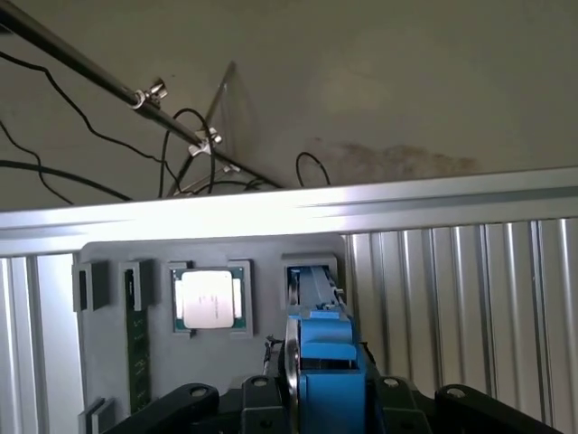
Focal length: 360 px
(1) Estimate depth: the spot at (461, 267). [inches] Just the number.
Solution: 10.9
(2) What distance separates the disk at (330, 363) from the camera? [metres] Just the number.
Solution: 0.105
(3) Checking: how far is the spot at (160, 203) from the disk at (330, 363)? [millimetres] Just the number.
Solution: 224
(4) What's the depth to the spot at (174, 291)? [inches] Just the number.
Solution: 10.9
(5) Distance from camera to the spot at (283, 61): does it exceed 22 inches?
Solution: Yep.
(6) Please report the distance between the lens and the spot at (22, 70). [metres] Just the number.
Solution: 1.205
